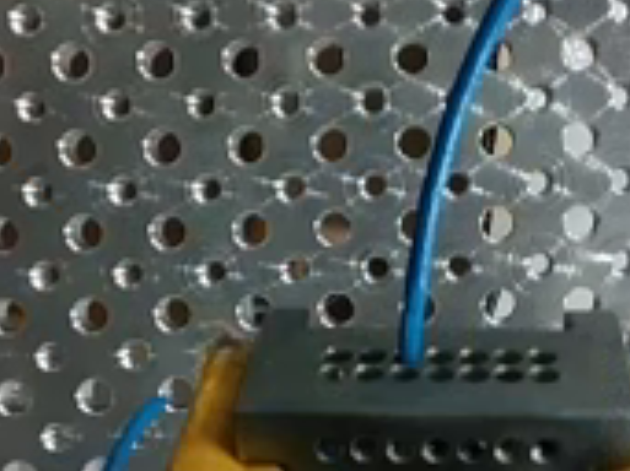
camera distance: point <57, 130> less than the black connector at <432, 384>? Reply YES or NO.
NO.

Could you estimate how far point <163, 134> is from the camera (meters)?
It's roughly 0.285 meters from the lens.

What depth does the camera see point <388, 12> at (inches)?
Roughly 10.8 inches.

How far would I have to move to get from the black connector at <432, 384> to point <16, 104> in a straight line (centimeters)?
I'd say 19.4 centimeters.

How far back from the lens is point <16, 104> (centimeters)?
About 28.7 centimeters.

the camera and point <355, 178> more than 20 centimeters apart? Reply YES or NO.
YES.

